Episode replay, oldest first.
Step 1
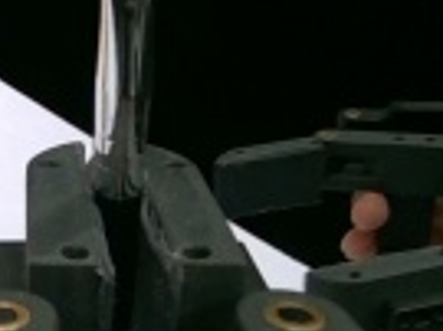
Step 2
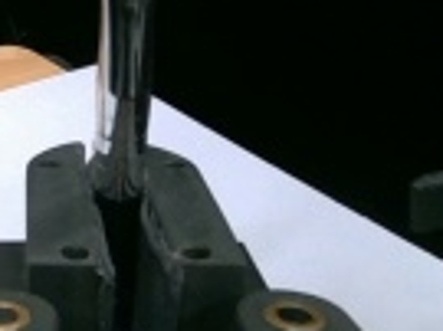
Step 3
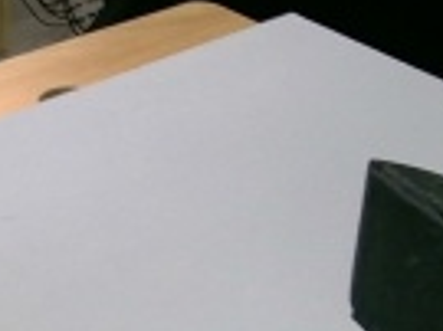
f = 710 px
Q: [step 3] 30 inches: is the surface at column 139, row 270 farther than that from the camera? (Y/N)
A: N
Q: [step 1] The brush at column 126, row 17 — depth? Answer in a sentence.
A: Along the camera's viewing axis, the brush at column 126, row 17 is 3.4 inches out.
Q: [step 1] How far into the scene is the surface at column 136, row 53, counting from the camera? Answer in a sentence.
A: In camera coordinates, the surface at column 136, row 53 has a depth of 3.5 inches.
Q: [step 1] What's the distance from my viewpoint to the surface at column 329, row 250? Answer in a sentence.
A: From the lens, the surface at column 329, row 250 is about 47.3 inches away.
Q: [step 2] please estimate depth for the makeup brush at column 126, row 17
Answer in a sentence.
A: In camera coordinates, the makeup brush at column 126, row 17 has a depth of 3.3 inches.
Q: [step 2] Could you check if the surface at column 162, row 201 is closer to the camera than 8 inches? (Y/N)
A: Y
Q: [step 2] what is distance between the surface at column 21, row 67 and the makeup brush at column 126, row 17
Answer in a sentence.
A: The estimated distance from the makeup brush at column 126, row 17 to the surface at column 21, row 67 is 23.8 inches.
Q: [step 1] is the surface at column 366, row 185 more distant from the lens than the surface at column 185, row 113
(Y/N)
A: N
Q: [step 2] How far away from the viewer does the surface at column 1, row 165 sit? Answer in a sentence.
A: The depth at the surface at column 1, row 165 is 18.8 inches.
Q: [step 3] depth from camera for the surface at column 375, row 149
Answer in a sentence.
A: Seen from the camera, the surface at column 375, row 149 lies at a depth of 20.7 inches.
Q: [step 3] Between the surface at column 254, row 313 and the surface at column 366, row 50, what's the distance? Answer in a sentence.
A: The straight-line distance between the surface at column 254, row 313 and the surface at column 366, row 50 is 13.6 inches.
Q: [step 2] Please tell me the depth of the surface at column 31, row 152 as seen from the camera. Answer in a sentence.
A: The surface at column 31, row 152 sits 19.8 inches from the camera.
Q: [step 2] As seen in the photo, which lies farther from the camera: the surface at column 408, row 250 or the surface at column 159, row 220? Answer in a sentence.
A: Out of the surface at column 408, row 250 and the surface at column 159, row 220, the one further from the camera is the surface at column 408, row 250.
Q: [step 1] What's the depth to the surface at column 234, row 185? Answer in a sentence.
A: The surface at column 234, row 185 sits 10.3 inches from the camera.
